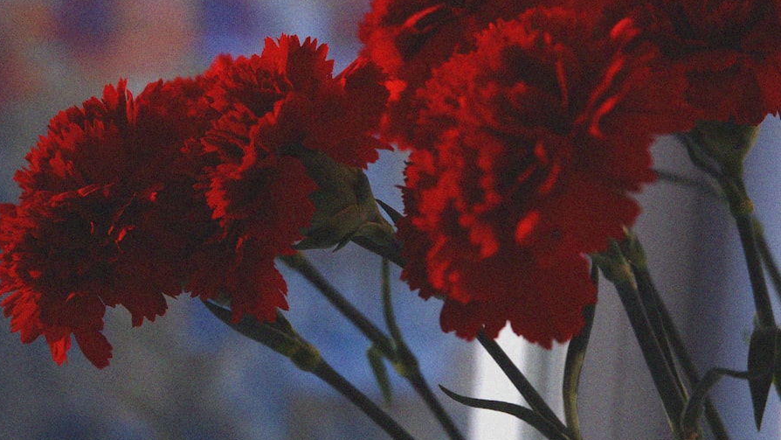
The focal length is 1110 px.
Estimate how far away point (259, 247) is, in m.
0.245
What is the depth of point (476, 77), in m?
0.228
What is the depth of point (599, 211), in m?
0.211
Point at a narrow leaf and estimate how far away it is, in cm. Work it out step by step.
Position in the image: (761, 368)
Edges: (757, 429), (764, 327)
Apparent size = sqrt((764 - 757)**2 + (429 - 327)**2) = 102 px
Physical size ~ 2.5 cm
Depth = focal length * physical size / apparent size = 1110 * 2.5 / 102 = 27.2 cm
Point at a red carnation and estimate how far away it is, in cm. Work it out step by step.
Position in the image: (531, 169)
Edges: (458, 331), (594, 19)
Apparent size = sqrt((594 - 458)**2 + (331 - 19)**2) = 340 px
Physical size ~ 6.8 cm
Depth = focal length * physical size / apparent size = 1110 * 6.8 / 340 = 22.2 cm
